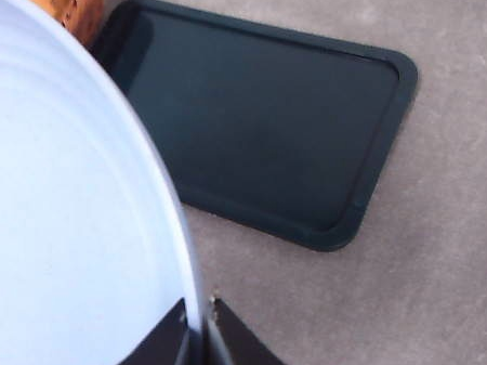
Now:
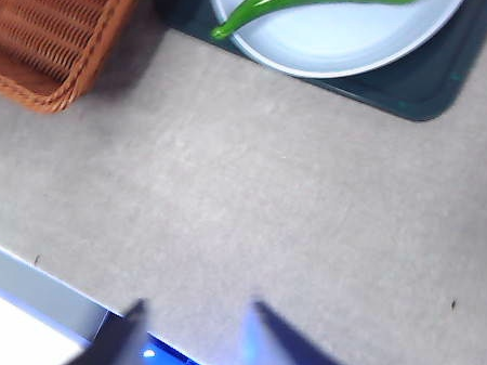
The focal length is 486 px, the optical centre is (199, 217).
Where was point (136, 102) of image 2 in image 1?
hidden
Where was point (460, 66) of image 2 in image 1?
[361, 193]
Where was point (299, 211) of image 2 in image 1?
hidden
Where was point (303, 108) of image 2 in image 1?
[204, 239]
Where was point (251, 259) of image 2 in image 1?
out of view
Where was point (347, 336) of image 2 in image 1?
out of view
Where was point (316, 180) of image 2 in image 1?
hidden
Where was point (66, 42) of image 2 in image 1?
out of view
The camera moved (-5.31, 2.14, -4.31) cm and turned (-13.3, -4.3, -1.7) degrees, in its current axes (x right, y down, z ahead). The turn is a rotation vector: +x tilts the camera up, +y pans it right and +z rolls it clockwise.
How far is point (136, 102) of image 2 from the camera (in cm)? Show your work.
In image 1: hidden, so can't triangulate
Depth ≈ 44.7 cm
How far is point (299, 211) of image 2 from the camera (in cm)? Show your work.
In image 1: hidden, so can't triangulate
Depth ≈ 39.1 cm
